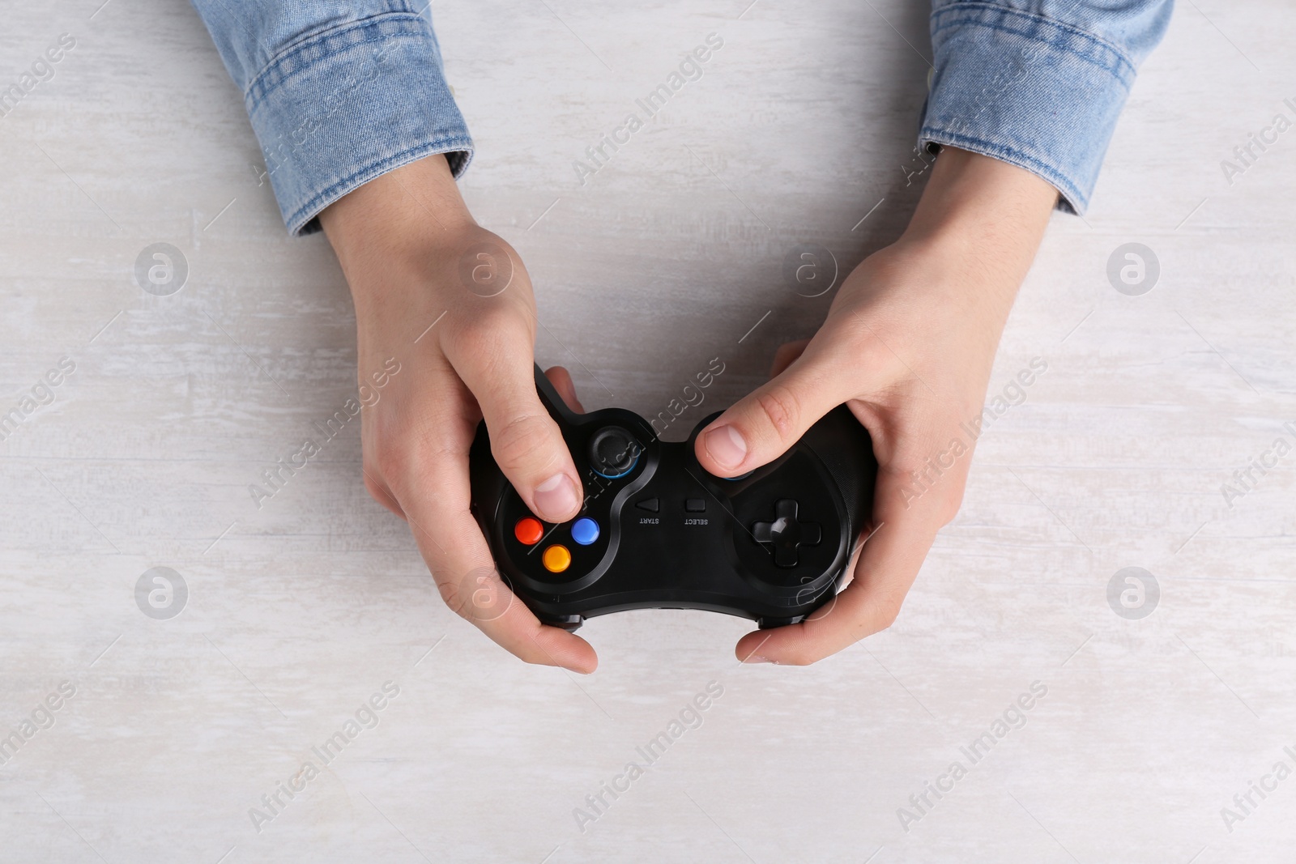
How long do you think the black game controller at (x=679, y=522) is?
(A) 77 cm
(B) 14 cm
(C) 25 cm
(D) 44 cm
Answer:
B
Determine whether the denim shirt cuff at (x=351, y=112) is narrower than 4.2 cm.
(A) Yes
(B) No
Answer:
B
What's the length of the vector from the black game controller at (x=679, y=522) to the denim shirt cuff at (x=351, y=112)?
(A) 37 cm
(B) 11 cm
(C) 66 cm
(D) 21 cm
Answer:
D
